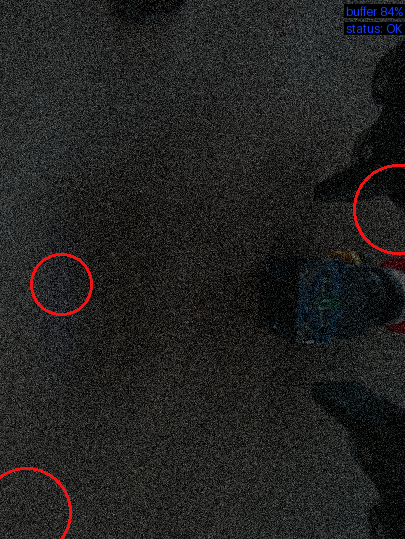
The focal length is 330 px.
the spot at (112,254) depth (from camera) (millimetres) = 127
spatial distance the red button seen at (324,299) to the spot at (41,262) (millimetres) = 112
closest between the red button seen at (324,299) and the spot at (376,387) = red button seen at (324,299)
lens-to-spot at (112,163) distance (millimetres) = 124
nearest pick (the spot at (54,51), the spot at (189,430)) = spot at (54,51)
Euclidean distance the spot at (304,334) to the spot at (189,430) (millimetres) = 67
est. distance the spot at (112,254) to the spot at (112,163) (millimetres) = 35
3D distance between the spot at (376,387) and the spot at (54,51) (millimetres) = 227
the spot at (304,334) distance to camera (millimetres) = 135
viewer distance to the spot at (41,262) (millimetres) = 117
